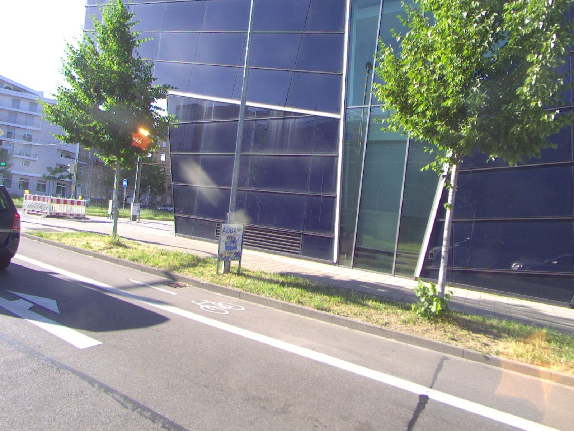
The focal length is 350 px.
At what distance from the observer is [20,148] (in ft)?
219

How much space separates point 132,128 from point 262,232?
6562 millimetres

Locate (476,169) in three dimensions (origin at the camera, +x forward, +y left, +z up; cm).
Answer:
(1003, -529, 123)

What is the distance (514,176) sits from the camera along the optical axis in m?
9.61

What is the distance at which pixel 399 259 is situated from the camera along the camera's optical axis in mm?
10943

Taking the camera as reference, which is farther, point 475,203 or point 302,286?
point 475,203

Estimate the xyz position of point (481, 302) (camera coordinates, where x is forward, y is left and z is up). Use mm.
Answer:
(8444, -4612, -1995)

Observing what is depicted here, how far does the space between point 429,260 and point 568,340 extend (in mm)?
4608

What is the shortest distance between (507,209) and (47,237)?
45.5ft

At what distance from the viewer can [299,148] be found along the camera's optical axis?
42.6 ft

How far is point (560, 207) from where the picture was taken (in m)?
9.06

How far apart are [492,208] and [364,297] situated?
4.80 metres

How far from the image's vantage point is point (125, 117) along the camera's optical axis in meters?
10.1

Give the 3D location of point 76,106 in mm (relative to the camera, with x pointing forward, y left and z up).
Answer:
(9974, 5951, 2959)

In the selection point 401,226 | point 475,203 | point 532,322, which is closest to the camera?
point 532,322

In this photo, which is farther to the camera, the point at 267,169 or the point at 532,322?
the point at 267,169

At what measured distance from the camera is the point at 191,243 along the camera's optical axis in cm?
1413

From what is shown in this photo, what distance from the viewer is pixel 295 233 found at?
42.2ft

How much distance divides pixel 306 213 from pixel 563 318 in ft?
24.8

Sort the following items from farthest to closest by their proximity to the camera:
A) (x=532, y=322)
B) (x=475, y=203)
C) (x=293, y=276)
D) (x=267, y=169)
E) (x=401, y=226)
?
(x=267, y=169) > (x=401, y=226) > (x=475, y=203) > (x=293, y=276) > (x=532, y=322)

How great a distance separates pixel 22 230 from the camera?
620 centimetres

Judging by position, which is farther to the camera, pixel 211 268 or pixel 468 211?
pixel 468 211

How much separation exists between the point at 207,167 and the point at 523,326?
12.2m
